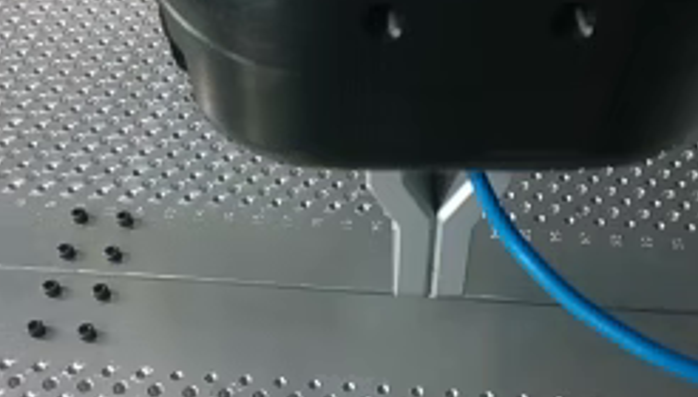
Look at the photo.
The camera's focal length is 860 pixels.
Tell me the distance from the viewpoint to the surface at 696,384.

Roughly 496 mm from the viewpoint.

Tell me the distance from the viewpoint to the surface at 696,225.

Roughly 577 mm from the viewpoint.

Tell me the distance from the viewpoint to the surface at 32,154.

Roughly 619 mm from the viewpoint.

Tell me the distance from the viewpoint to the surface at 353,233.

Roughly 570 mm from the viewpoint.

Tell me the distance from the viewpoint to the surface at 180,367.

Roughly 501 mm from the viewpoint.

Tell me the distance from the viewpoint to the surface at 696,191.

Roughly 599 mm from the viewpoint.

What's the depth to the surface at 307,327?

Its depth is about 520 mm.

